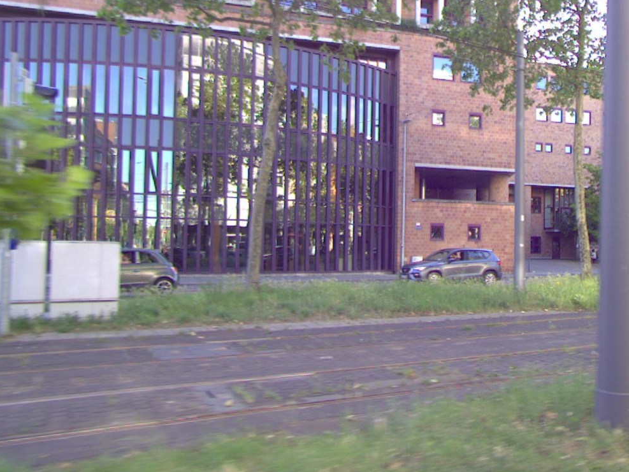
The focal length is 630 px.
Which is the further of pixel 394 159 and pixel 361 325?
pixel 394 159

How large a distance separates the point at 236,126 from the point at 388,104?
376 inches

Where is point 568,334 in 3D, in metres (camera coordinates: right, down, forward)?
(4.29, 1.63, 10.14)

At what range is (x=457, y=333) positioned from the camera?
1052 cm

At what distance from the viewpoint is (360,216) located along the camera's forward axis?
35.9 meters

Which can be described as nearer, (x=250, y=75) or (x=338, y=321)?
(x=338, y=321)

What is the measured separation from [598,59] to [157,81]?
97.9ft

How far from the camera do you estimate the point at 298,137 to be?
33.9m

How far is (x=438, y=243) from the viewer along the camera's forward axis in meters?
37.1

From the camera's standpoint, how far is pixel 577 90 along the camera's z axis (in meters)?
20.0

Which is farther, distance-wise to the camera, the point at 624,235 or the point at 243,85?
the point at 243,85

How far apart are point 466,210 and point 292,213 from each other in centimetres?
1105

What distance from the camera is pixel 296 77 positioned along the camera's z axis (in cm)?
3381

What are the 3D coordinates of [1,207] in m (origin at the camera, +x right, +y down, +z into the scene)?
(-1.43, -0.13, 3.25)

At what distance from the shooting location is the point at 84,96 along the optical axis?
3209 cm

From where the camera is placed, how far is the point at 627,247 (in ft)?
14.1

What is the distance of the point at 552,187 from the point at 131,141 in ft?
160

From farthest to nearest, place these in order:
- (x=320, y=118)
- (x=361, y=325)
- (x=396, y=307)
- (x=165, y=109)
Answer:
(x=320, y=118) > (x=165, y=109) > (x=396, y=307) > (x=361, y=325)

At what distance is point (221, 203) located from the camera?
3241cm

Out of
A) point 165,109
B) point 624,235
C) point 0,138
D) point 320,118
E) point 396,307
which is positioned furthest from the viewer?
point 320,118

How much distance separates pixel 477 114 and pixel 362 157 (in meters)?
7.98

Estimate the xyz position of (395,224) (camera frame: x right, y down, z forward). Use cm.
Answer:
(480, -67, 3675)

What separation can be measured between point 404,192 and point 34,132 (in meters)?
34.2
